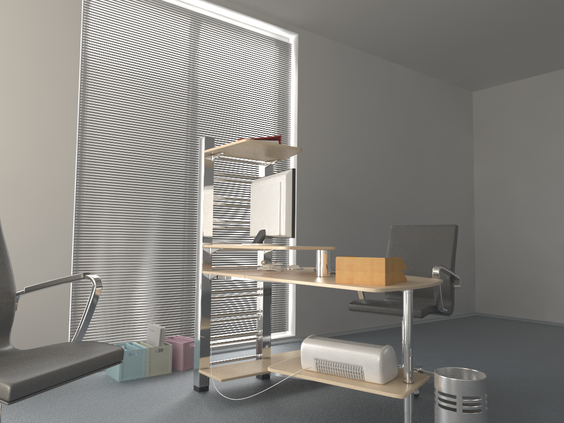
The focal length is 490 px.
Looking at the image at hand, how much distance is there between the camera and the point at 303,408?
8.81 feet

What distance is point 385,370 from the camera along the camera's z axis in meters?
2.17

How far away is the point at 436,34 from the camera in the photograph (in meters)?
4.84

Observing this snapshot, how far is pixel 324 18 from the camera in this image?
4526 millimetres

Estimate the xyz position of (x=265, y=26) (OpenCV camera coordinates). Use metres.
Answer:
(-0.15, -1.73, 4.57)

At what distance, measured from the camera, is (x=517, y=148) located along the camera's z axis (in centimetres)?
612

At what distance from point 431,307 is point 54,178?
8.47 feet

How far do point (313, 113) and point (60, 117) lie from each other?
2.35 meters

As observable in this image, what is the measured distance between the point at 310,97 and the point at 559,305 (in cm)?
376

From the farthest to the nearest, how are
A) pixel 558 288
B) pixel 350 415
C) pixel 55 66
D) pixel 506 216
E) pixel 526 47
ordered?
pixel 506 216 > pixel 558 288 > pixel 526 47 > pixel 55 66 > pixel 350 415

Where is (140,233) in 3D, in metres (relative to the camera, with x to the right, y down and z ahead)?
(-1.08, 0.17, 3.72)

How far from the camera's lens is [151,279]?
3.76 meters

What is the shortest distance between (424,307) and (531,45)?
3653 mm

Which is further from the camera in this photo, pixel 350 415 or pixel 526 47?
pixel 526 47

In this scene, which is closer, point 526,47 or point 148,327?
point 148,327

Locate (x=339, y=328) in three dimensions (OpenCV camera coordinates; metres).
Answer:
(0.58, 1.17, 4.89)

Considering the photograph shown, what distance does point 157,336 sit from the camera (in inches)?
133

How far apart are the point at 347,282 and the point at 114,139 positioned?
91.1 inches

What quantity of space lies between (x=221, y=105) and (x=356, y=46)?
1.81m

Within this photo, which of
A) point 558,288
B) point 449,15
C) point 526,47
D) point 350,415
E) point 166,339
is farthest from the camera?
point 558,288

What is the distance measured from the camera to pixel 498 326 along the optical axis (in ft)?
18.1

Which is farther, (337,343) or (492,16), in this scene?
(492,16)

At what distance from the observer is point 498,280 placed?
20.4 feet
